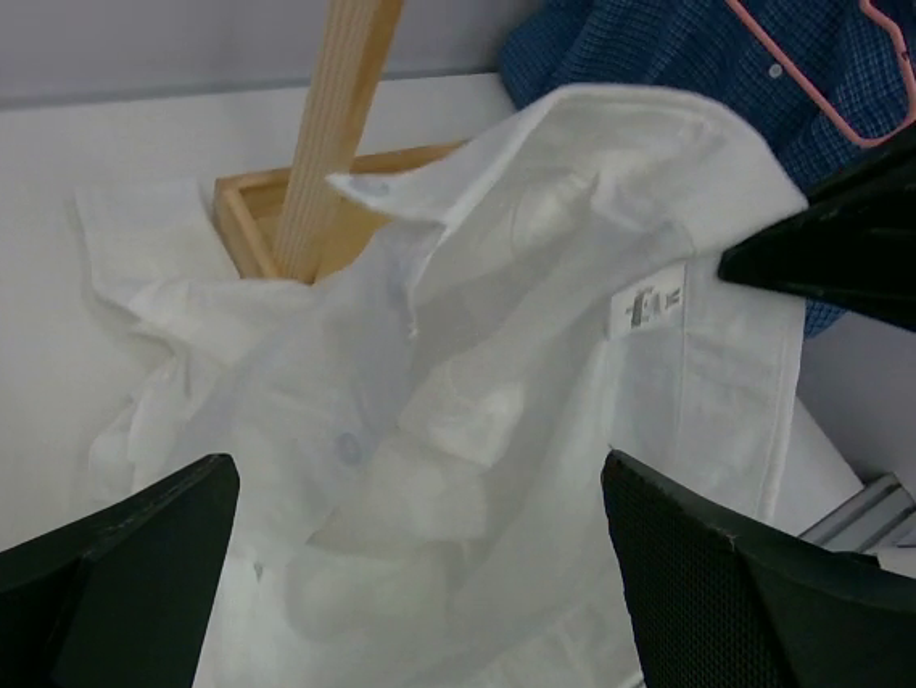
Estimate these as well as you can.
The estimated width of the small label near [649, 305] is 2 cm.
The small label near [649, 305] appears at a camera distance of 19 cm.
